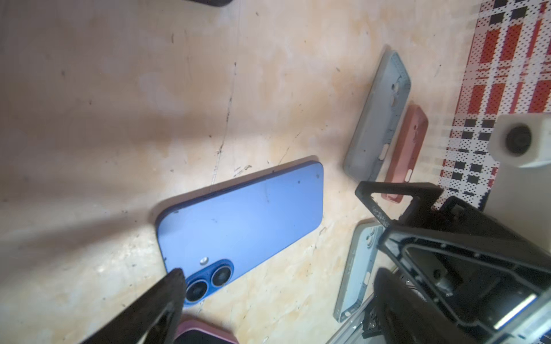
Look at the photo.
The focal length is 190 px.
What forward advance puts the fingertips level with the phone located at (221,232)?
4.4 centimeters along the approach axis.
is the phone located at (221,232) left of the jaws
yes
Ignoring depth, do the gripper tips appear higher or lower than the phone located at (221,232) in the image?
The gripper tips are lower in the image.
